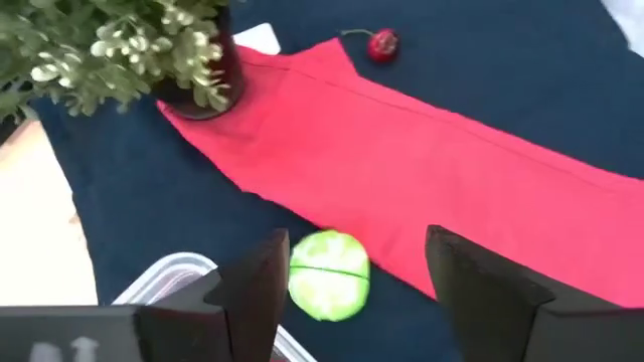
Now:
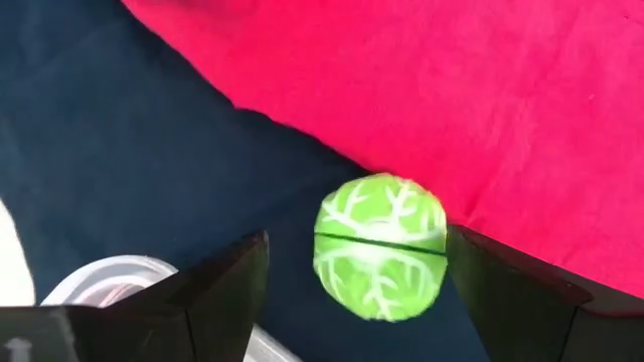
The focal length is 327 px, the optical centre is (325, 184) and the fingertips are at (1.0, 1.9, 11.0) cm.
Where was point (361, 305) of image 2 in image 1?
[315, 310]
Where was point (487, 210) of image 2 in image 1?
[397, 253]
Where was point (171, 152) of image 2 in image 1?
[199, 218]
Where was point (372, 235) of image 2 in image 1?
[321, 265]
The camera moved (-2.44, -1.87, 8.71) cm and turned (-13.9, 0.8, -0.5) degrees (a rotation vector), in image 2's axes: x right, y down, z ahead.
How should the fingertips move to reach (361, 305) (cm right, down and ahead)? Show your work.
In image 1: (315, 310)
Lens distortion: small
Corrected for the turn = (315, 310) rotated by (13.9, -0.8, 0.5) degrees = (310, 225)
Parallax in y = 225 - 305 = -80 px
Pixels from centre = 225 - 184 = 41 px
Depth = (focal length * move down - pixels from centre * move ahead) / parallax = (327 * (-1.87) - 41 * 8.71) / (-80) = (-611.49 - 357.11) / (-80) = -968.6 / (-80) = 12.1 cm
Right of the camera = (x - centre x) * depth / focal length = (361 - 325) * 12.1 / 327 = 1.3 cm
Down from the camera = (y - centre y) * depth / focal length = (305 - 184) * 12.1 / 327 = 4.5 cm
Offset = (right, down, depth) - fingertips = (1.3, 4.5, 12.1) - (1.0, 1.9, 11.0) = (0.3, 2.6, 1.1) cm
Between the fingers? no
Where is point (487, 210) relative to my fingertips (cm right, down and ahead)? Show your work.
In image 1: (397, 253)
Lens distortion: small
Corrected for the turn = (397, 253) rotated by (13.9, -0.8, 0.5) degrees = (390, 173)
Parallax in x = 390 - 487 = -97 px
Pixels from centre = 390 - 325 = 65 px
Depth = (focal length * move right - pixels from centre * move ahead) / parallax = (327 * (-2.44) - 65 * 8.71) / (-97) = (-797.88 - 566.15) / (-97) = -1364.03 / (-97) = 14.1 cm
Right of the camera = (x - centre x) * depth / focal length = (487 - 325) * 14.1 / 327 = 7.0 cm
Down from the camera = (y - centre y) * depth / focal length = (210 - 184) * 14.1 / 327 = 1.1 cm
Offset = (right, down, depth) - fingertips = (7.0, 1.1, 14.1) - (1.0, 1.9, 11.0) = (6.0, -0.8, 3.1) cm
Between the fingers? no
